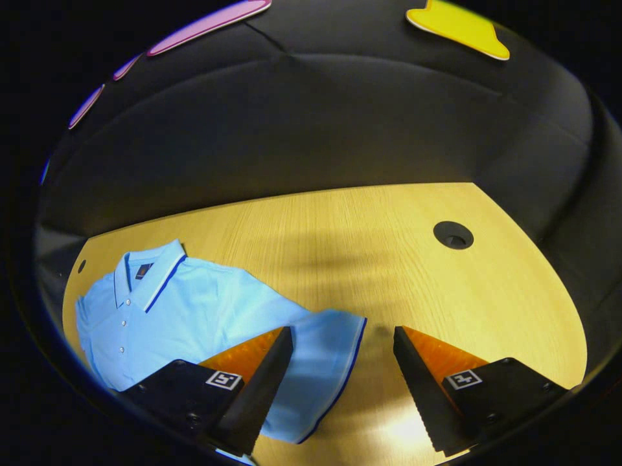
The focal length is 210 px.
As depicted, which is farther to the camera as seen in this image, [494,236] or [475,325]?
[494,236]

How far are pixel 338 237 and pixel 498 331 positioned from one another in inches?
8.12

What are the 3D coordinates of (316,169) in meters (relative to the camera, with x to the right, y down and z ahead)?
(0.006, -0.101, 0.277)

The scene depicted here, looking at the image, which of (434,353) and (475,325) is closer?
(434,353)

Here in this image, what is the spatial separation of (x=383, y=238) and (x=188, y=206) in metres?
0.326

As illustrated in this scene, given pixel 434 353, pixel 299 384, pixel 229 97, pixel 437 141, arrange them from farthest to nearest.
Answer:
1. pixel 437 141
2. pixel 229 97
3. pixel 299 384
4. pixel 434 353

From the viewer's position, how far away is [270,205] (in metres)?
0.314

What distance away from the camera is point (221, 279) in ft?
0.721

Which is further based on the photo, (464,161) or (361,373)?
(464,161)

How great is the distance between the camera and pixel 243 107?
185 mm

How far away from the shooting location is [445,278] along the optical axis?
0.164m

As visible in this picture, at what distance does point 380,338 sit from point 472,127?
0.327 meters

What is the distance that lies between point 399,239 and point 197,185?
0.300 m

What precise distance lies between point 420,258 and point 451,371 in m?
0.144

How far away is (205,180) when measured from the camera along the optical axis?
0.278 meters

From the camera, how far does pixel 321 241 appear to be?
0.780 feet

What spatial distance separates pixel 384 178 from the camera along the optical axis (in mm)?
295

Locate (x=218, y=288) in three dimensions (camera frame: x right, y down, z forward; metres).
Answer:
(-0.106, 0.068, 0.210)

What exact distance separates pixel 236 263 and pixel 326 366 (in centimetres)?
16.7

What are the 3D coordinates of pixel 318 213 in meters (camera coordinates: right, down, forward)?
(0.010, -0.030, 0.279)

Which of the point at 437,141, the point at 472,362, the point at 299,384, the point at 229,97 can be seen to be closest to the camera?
the point at 472,362

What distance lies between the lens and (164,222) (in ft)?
1.083

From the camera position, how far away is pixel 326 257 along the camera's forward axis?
0.712 ft
